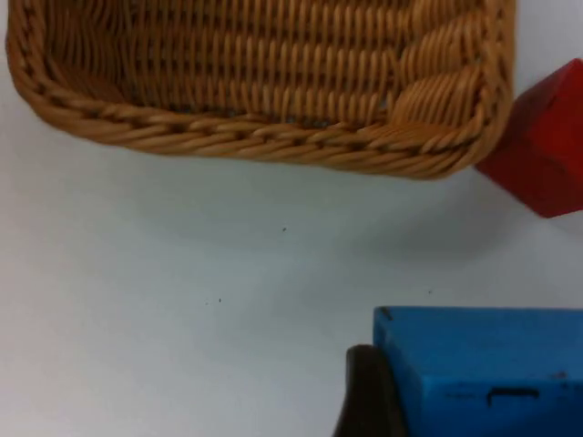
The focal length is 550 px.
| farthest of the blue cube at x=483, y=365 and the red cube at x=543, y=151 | the red cube |
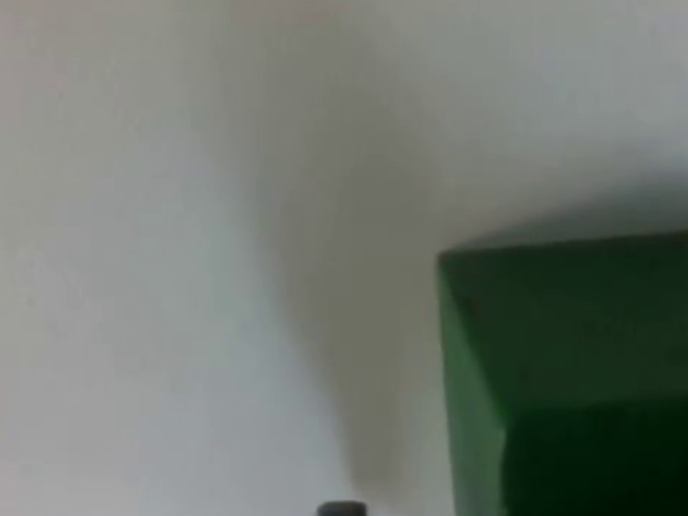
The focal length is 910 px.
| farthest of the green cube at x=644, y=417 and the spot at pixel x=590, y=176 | the spot at pixel x=590, y=176 |
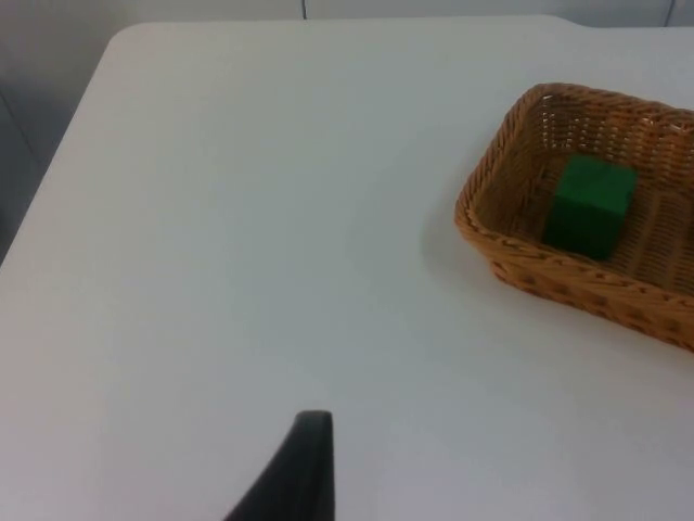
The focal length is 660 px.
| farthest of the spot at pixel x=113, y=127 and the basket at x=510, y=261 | the spot at pixel x=113, y=127 |
